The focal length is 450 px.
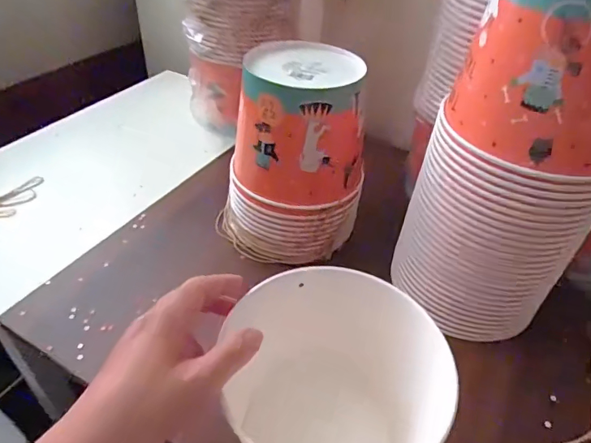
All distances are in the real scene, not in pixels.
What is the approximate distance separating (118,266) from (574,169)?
0.481 m

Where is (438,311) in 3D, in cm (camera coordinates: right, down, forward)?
(15.9, 9.9, 50.1)

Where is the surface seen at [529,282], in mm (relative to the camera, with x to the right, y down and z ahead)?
(234, 61, 452)

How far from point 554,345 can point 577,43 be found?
0.320 m

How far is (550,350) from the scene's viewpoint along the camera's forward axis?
47.3cm

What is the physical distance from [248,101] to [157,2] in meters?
0.748

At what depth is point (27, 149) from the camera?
2.268 ft

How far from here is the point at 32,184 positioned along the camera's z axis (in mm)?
632

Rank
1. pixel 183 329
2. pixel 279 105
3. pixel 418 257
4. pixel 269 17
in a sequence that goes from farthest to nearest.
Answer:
pixel 269 17 > pixel 418 257 > pixel 279 105 > pixel 183 329

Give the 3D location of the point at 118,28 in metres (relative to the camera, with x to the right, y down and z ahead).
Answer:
(-0.433, -0.470, 1.102)

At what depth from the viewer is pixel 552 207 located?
1.310 feet

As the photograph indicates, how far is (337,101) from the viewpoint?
0.454 metres

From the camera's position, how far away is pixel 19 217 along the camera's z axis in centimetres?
59.7

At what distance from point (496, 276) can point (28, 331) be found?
0.485 meters

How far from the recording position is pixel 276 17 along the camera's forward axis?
672 mm

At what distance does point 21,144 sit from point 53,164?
59mm

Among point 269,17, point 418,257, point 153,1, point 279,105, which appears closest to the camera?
point 279,105

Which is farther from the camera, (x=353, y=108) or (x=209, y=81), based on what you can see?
(x=209, y=81)

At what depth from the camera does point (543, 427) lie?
1.375ft

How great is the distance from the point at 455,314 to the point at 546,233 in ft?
0.421

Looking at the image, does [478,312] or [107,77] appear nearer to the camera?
[478,312]

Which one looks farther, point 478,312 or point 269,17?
point 269,17

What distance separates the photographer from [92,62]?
41.97 inches
